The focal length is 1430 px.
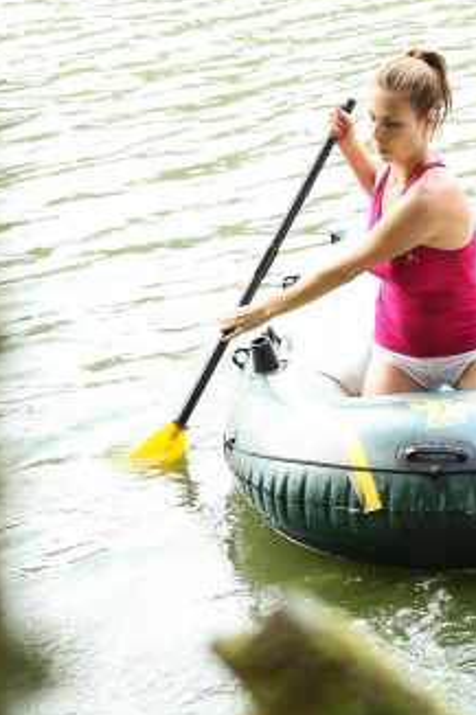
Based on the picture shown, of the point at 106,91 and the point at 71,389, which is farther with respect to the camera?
the point at 106,91

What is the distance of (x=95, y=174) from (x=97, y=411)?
265 centimetres

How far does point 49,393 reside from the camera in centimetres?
635

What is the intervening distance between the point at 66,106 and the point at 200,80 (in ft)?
3.05

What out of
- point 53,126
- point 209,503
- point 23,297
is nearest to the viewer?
point 209,503

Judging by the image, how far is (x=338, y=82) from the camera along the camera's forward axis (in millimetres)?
9272

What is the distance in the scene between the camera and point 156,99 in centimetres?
946

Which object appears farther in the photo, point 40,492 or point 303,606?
point 40,492

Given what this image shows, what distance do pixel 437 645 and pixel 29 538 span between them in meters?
1.65

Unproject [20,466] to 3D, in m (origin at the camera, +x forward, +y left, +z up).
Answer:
(5.75, 0.84, -0.42)

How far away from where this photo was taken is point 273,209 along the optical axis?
303 inches

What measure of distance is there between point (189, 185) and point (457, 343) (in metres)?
3.42

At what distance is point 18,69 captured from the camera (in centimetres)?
1012

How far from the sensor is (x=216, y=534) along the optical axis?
536 centimetres

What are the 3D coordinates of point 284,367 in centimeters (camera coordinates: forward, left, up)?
(539, -17, -3)

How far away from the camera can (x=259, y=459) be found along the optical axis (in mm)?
4971

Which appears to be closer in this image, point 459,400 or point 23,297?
point 459,400

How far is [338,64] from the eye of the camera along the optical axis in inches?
377

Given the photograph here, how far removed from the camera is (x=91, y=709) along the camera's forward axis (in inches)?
174

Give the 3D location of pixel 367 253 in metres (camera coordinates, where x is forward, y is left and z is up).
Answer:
(4.73, -0.43, 0.35)

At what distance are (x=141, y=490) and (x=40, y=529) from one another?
16.7 inches

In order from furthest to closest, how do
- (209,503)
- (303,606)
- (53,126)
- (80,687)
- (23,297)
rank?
(53,126), (23,297), (209,503), (80,687), (303,606)

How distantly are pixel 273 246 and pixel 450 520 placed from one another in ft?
5.58
